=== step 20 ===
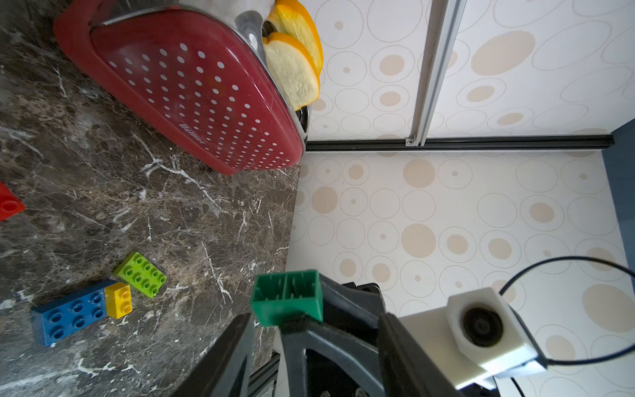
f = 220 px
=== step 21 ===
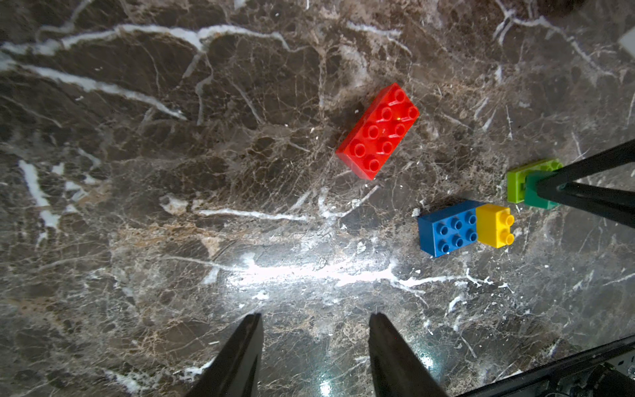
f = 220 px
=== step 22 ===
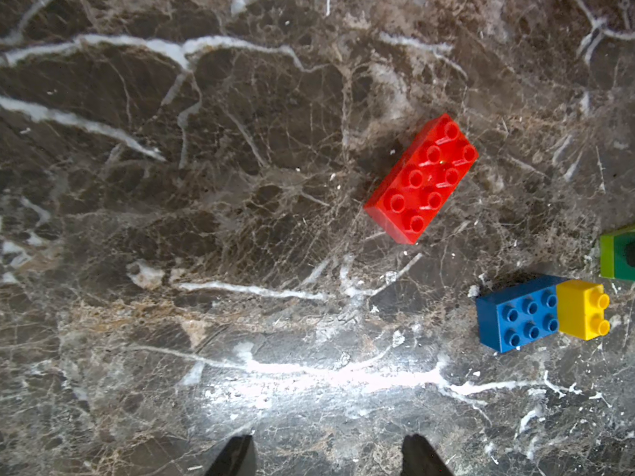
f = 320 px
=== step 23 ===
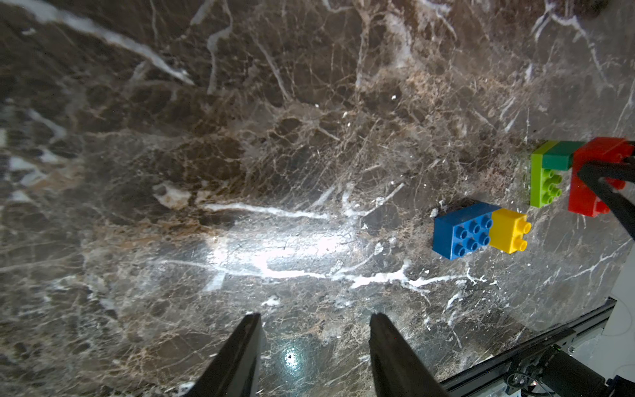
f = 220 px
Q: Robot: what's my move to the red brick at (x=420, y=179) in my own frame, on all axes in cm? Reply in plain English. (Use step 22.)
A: The hand-frame displacement from the fingertips to the red brick at (x=420, y=179) is 5.1 cm right, 5.4 cm up and 11.1 cm forward.
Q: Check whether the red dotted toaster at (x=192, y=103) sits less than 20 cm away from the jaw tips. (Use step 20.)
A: no
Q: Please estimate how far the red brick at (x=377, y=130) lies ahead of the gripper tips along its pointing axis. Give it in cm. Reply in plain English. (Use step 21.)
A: Only counting the approach direction, the red brick at (x=377, y=130) is forward of the fingertip plane by 10.3 cm.
